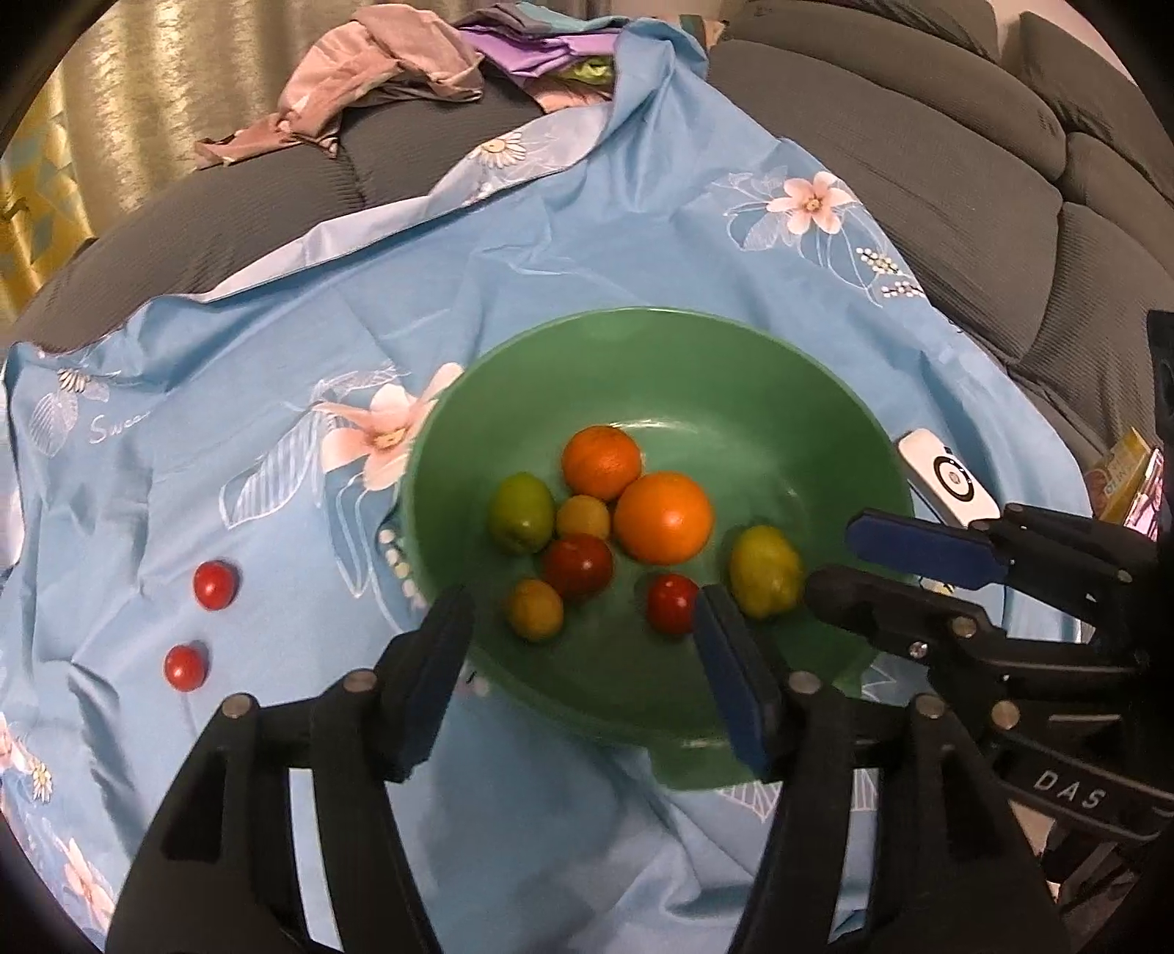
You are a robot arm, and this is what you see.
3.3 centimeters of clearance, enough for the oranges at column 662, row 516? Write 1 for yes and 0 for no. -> 0
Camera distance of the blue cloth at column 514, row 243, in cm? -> 38.5 centimeters
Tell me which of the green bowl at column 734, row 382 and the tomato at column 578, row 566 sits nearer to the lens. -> The tomato
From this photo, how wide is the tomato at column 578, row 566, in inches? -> 1.2 inches
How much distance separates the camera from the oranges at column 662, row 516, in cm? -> 19.5 centimeters
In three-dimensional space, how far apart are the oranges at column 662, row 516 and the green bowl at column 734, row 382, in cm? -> 9.3 centimeters
